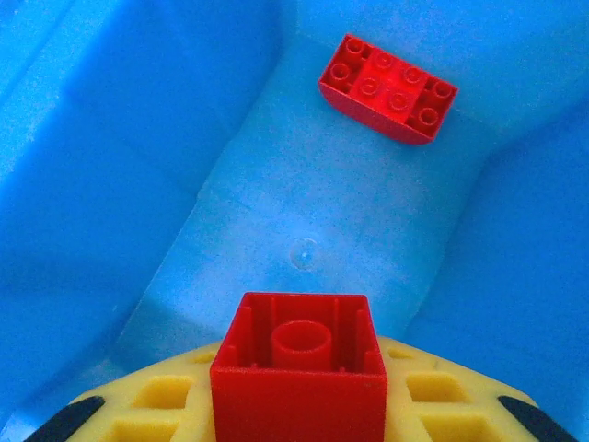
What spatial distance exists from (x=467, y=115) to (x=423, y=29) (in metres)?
0.056

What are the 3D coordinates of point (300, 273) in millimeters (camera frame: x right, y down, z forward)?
(2, 27, 182)

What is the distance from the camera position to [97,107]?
0.314 ft

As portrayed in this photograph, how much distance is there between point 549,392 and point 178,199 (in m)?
0.151

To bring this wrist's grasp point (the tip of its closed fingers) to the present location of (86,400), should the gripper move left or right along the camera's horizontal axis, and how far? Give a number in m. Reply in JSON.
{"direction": "left", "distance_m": 0.038}

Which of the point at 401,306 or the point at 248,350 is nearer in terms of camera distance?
the point at 248,350

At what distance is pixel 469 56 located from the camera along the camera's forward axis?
0.536ft

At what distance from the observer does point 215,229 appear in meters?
0.186

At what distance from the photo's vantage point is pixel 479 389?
0.210 feet

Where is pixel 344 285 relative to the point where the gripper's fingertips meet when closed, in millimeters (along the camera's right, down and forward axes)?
(24, -3, 88)

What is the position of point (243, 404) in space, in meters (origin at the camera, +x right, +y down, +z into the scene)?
(-0.009, 0.032, 0.062)

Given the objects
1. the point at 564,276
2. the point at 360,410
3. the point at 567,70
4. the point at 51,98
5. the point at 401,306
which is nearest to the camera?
the point at 360,410

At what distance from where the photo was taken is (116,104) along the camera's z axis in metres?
0.102

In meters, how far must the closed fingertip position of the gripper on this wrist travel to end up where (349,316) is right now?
0.020

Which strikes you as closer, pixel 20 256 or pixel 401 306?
pixel 20 256

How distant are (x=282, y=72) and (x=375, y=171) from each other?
7.4 cm

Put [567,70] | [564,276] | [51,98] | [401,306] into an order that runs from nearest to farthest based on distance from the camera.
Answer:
[51,98], [564,276], [567,70], [401,306]

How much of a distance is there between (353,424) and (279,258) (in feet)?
0.414

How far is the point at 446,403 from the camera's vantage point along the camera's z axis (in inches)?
2.33

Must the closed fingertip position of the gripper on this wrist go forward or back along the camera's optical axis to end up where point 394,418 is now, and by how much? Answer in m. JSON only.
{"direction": "back", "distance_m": 0.036}

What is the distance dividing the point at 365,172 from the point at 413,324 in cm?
8.1

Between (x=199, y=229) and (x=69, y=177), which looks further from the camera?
(x=199, y=229)

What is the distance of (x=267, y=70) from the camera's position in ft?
0.619

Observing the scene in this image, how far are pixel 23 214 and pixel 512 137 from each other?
0.208 meters

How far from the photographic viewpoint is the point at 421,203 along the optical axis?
0.616 ft

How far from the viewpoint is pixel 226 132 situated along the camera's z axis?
0.181 meters

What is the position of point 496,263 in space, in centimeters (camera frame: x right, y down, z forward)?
(8.0, 1.7, 14.2)
